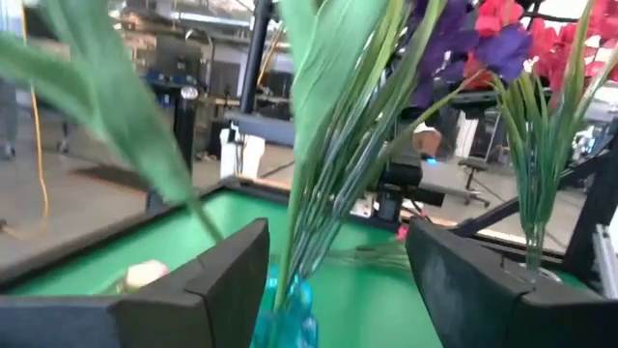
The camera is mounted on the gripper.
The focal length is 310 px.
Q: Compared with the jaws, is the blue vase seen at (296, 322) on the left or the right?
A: Left.
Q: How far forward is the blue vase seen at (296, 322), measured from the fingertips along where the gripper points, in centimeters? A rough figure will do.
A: About 3cm.
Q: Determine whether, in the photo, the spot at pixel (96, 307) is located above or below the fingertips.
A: Below.
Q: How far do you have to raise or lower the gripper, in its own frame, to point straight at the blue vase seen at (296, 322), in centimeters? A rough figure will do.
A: Down by 8cm.
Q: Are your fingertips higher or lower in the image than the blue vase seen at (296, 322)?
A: Higher.
